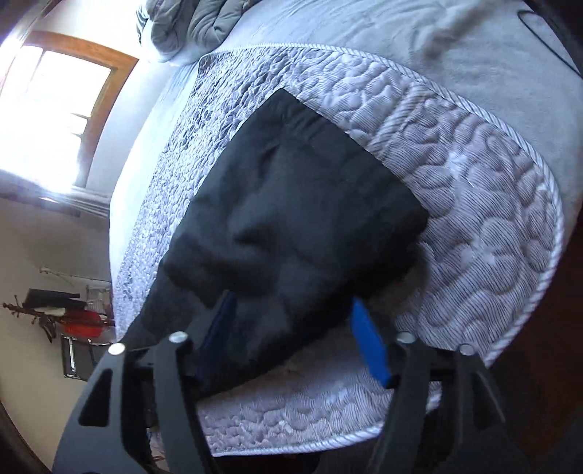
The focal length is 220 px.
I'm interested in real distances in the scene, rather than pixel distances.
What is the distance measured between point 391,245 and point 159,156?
2.483ft

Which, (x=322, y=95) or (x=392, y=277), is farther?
(x=322, y=95)

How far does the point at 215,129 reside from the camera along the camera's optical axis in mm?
321

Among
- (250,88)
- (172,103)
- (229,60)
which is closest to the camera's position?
(250,88)

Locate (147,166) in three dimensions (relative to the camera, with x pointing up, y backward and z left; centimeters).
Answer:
(28.7, -70.8, 57.3)

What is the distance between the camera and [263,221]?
0.163 meters

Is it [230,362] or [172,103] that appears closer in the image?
[230,362]

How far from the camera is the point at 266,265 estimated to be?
0.527 ft

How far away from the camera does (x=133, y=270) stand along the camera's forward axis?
588 mm

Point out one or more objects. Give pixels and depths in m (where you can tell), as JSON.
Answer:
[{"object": "window", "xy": [62, 120]}, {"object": "pants", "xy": [292, 204]}, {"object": "mattress", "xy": [474, 219], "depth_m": 0.103}]

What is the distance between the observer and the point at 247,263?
0.168m

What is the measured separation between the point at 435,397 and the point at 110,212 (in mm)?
1976

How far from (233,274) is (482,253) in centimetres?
17.9

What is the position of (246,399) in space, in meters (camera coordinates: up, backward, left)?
(-0.177, -0.200, 0.052)

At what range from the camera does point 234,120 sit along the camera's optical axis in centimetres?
28.3

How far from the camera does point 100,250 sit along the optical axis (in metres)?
1.896

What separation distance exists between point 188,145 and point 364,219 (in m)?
0.432

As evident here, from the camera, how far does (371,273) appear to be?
0.127 meters
